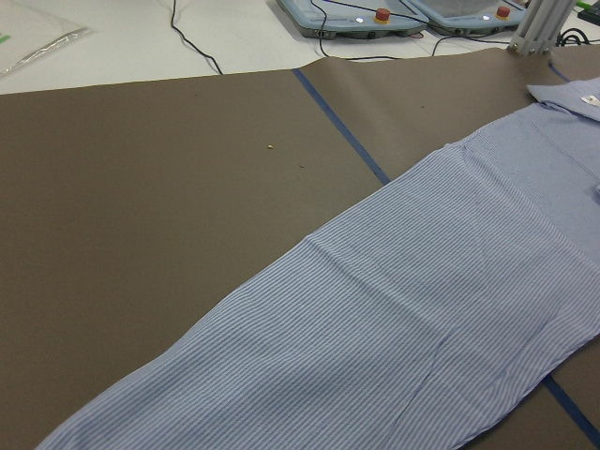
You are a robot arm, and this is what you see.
Which is the far one, pixel (90, 113) or pixel (549, 49)? pixel (549, 49)
Looking at this photo, what's the depth of pixel (385, 343), in cm? Roughly is fine. Number only. 29
Guess how far pixel (495, 213) is from the lens. Use cm. Roughly is fine. Number only. 40
